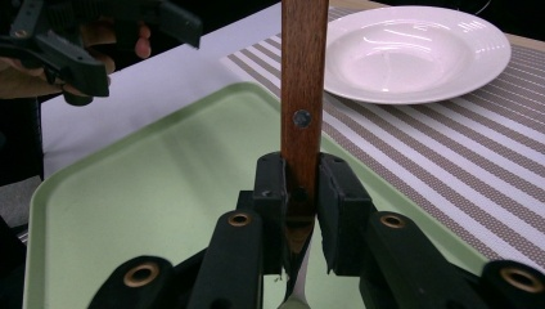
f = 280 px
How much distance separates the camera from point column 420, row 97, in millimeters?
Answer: 243
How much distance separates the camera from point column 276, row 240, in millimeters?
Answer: 70
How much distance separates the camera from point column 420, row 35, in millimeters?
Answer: 344
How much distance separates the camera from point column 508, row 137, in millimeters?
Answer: 239
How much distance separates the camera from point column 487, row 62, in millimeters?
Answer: 264
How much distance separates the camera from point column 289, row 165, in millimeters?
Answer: 86
